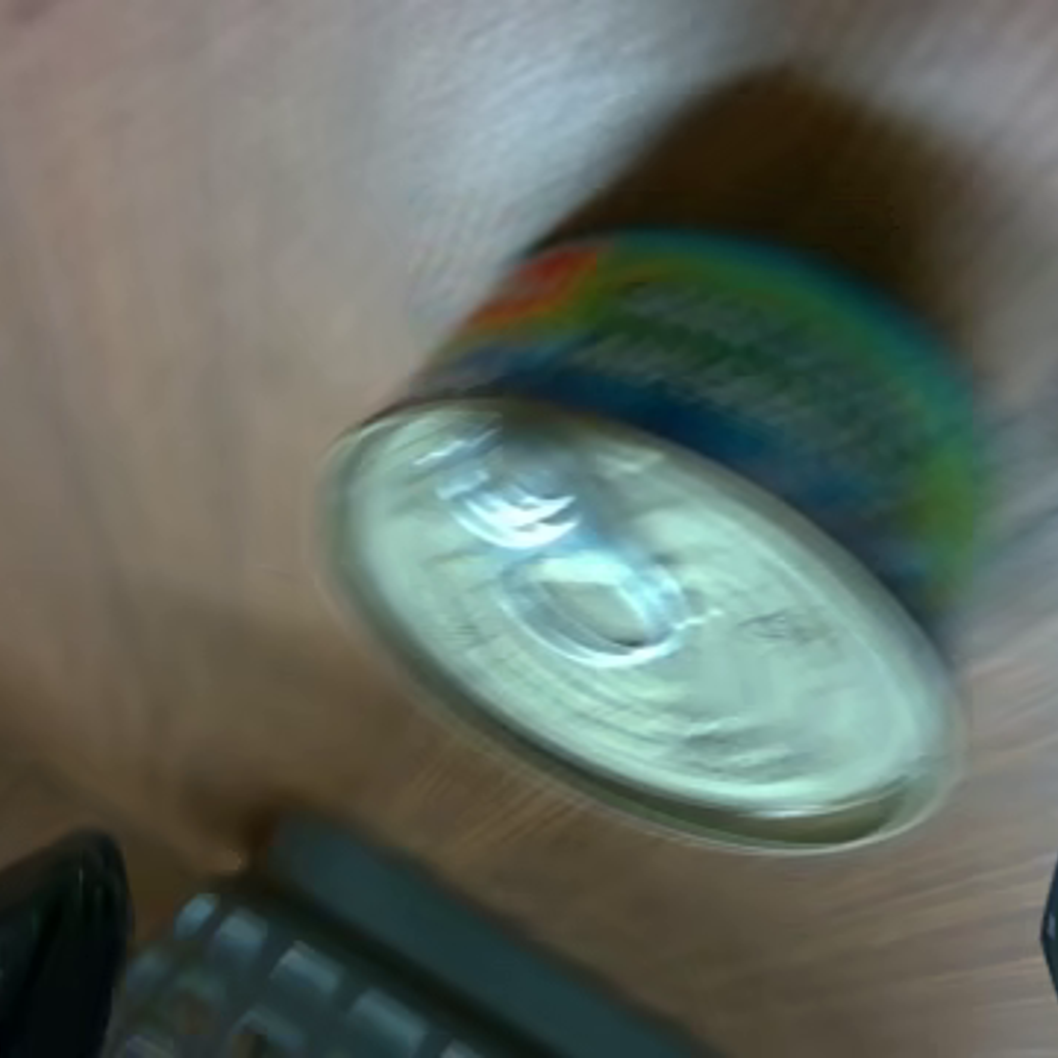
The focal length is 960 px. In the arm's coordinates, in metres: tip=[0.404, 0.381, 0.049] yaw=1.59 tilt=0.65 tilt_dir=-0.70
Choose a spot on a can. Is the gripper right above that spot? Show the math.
Can: at (656, 636)
Where the gripper would land: (679, 693)
Offset right in the picture ≈ -0.003 m
Offset up in the picture ≈ 0.009 m
Picture right, in the arm's axes = (cos(yaw), sin(yaw)) = (cos(1.59), sin(1.59)) = (-0.019, 1.000)
Picture up, in the arm's axes = (-sin(yaw), cos(yaw)) = (-1.000, -0.019)
Move = offset right * picture right + offset up * picture up = -0.003 * (-0.019, 1.000) + 0.009 * (-1.000, -0.019) = (-0.009, -0.003) m
New position = tip + move = (0.404, 0.381) + (-0.009, -0.003) = (0.395, 0.378) m
Length of the move = sqrt((-0.009)^2 + (-0.003)^2) = 0.009 m
Lined up (within 0.02 m)? 0.009 < 0.02, so yes
